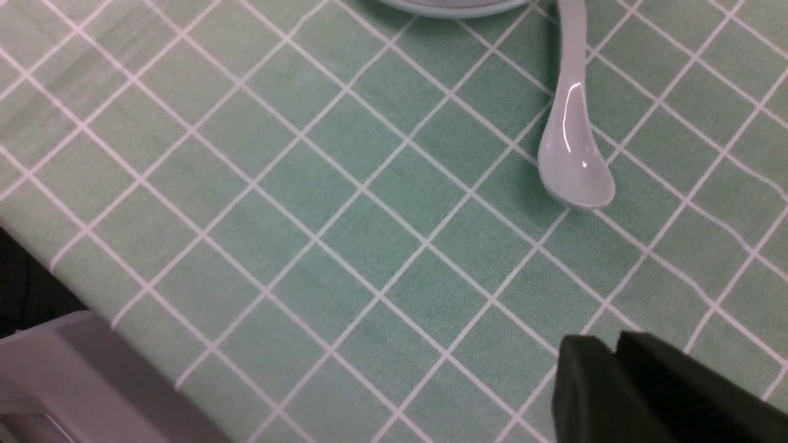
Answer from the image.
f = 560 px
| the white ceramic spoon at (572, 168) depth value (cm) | 30.8 |
